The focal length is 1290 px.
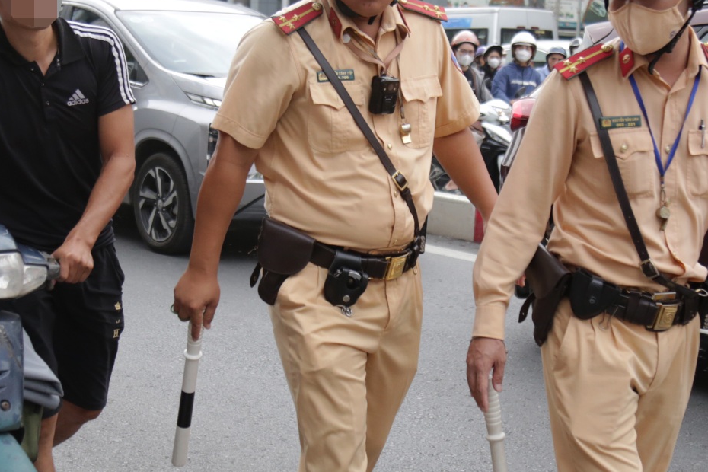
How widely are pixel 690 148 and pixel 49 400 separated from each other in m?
1.55

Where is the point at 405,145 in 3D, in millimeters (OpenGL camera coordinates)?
(128, 225, -3196)

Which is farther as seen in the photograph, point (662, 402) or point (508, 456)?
point (508, 456)

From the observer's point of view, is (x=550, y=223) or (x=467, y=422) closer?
(x=550, y=223)

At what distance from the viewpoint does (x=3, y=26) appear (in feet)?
10.4

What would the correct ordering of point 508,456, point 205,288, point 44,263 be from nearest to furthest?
1. point 44,263
2. point 205,288
3. point 508,456

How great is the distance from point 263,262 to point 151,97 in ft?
20.9

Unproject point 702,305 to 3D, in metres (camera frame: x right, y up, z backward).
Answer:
(0.81, -0.16, -3.02)

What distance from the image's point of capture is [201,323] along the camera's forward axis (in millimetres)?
3306

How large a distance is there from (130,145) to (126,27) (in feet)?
21.7

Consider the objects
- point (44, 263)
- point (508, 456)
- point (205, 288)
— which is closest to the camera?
point (44, 263)

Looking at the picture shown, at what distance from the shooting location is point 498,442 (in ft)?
10.0

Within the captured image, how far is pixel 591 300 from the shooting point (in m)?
2.90

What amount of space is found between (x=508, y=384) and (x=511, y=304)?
2182 millimetres

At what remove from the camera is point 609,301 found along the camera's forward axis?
2.90 metres

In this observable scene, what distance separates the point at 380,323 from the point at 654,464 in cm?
73

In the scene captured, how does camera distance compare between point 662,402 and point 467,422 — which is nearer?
point 662,402

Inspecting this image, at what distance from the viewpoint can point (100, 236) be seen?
3.36 m

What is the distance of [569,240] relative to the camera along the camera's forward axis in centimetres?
302

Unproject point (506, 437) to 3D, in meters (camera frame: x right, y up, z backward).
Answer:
(0.61, -0.81, -5.21)

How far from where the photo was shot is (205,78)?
9241 mm

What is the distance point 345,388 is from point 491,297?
0.41 m

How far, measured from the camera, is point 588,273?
2.93m
